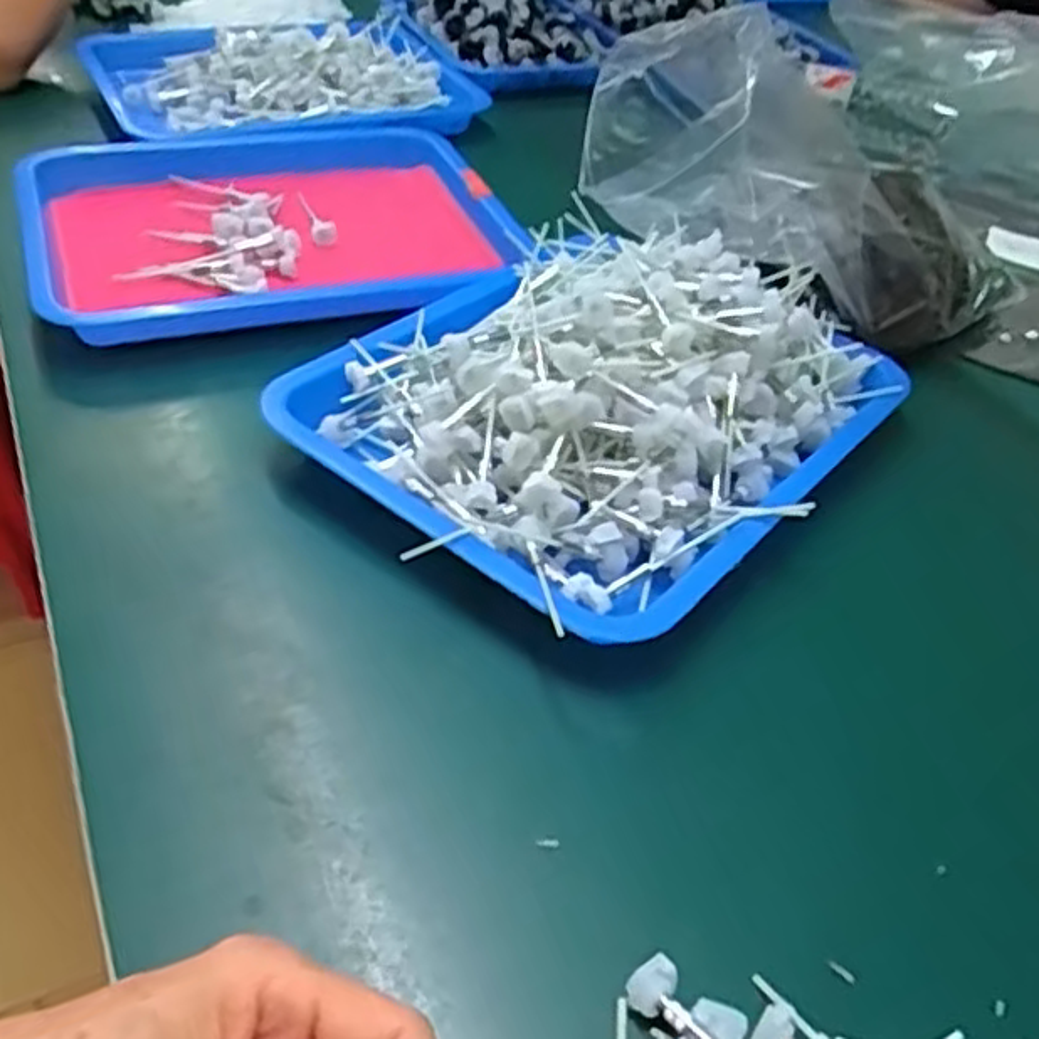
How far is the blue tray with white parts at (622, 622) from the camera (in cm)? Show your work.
Edge pixels: (285, 371), (672, 628)
True size: about 26.8 cm
Apparent size = sqrt((672 - 285)^2 + (628 - 371)^2) = 465 px
Focal length: about 980 px
Depth = focal length * true size / apparent size = 980 * 26.8 / 465 = 56.5 cm
